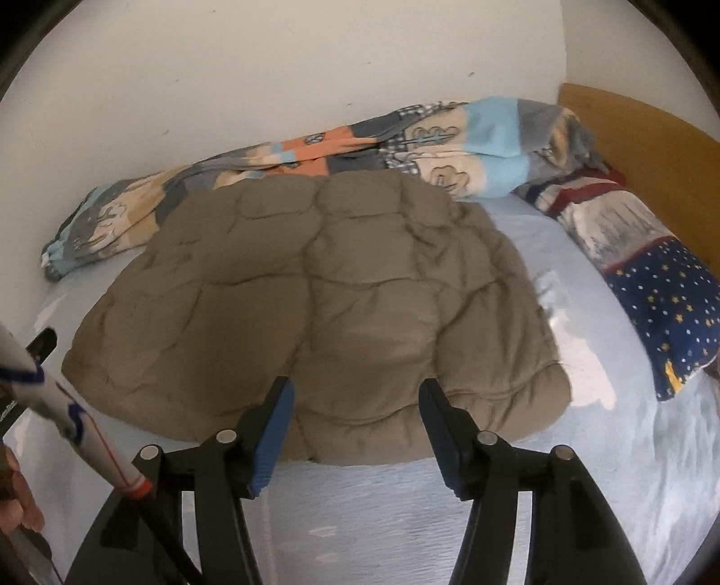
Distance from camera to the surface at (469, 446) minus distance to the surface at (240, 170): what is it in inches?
-17.3
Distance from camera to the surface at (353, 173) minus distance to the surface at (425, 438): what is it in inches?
5.9
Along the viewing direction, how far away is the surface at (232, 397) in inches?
6.3
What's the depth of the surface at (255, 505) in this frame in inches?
6.7
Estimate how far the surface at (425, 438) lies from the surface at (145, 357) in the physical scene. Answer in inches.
8.7
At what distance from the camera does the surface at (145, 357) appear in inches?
7.0
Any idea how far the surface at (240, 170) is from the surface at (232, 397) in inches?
20.8
